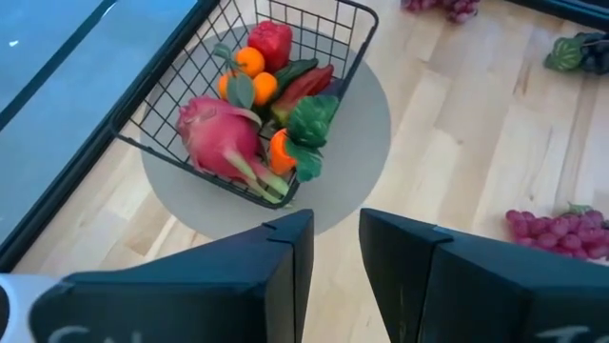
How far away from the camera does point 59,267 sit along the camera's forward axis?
1.311 feet

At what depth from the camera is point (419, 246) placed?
69 mm

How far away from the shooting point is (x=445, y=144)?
18.13 inches

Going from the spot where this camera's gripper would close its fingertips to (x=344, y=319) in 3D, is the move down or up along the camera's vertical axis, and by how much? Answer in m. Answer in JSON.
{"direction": "down", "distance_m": 0.160}

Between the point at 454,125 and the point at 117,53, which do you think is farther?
the point at 117,53

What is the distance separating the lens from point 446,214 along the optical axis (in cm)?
42.3

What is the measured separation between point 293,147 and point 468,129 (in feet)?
1.074

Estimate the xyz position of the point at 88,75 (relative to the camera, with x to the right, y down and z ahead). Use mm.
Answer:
(-1050, -473, 1465)

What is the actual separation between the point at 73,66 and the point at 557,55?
186.5 centimetres

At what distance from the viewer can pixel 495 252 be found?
5.7cm

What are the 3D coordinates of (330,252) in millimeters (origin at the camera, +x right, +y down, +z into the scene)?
(31, 102, 406)

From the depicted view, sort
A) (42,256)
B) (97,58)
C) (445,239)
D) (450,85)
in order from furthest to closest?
(97,58) > (450,85) > (42,256) > (445,239)

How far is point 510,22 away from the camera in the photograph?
544mm

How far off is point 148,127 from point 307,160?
0.320 metres

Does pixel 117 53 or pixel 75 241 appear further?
pixel 117 53

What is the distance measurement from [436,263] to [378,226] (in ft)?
0.097

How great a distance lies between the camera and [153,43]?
1.518m

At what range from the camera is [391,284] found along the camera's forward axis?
80 millimetres

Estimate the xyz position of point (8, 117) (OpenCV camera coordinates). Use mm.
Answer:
(-1364, -258, 1391)

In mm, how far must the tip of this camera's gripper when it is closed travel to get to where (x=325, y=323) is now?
313

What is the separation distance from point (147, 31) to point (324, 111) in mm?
1662

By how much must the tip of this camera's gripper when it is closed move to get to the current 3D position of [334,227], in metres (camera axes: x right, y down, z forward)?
(0.027, 0.053, 0.309)

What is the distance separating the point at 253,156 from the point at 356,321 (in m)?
0.242

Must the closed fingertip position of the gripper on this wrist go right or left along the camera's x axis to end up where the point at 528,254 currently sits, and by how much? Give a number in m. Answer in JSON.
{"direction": "right", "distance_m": 0.031}

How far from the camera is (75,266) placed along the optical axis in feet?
1.312

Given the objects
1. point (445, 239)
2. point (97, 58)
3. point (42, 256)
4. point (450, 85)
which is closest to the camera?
point (445, 239)
